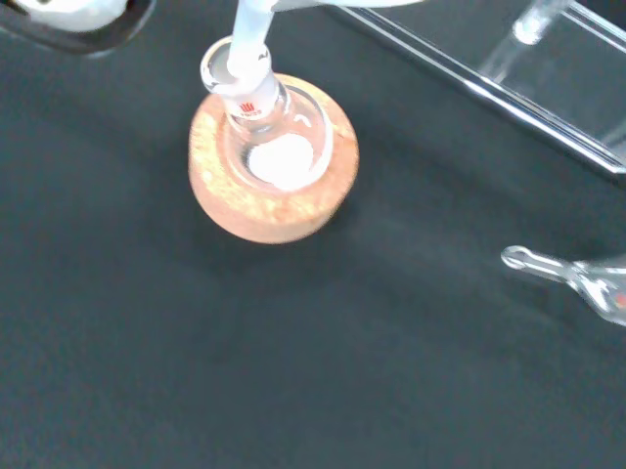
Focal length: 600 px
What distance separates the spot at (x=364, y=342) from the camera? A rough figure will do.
The depth is 29cm.
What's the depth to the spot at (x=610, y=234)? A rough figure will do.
Around 34cm.
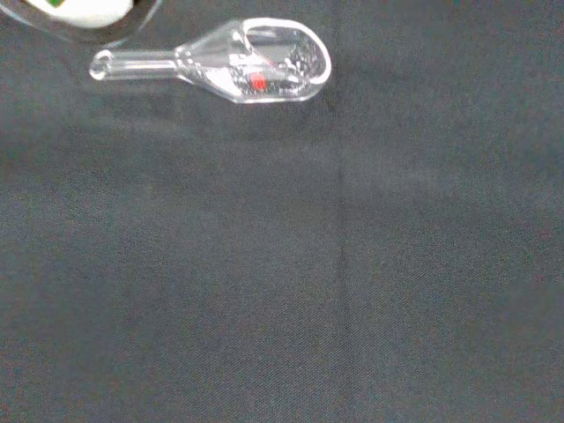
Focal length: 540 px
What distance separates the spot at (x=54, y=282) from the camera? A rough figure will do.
The depth is 21cm.
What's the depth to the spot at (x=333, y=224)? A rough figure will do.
Around 24cm.
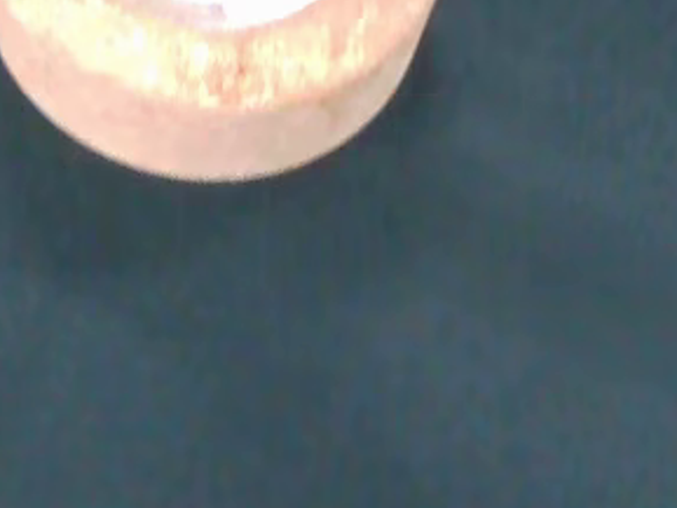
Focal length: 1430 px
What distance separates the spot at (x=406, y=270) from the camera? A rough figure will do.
The depth is 25cm.
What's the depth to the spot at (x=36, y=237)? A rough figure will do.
Around 24cm.
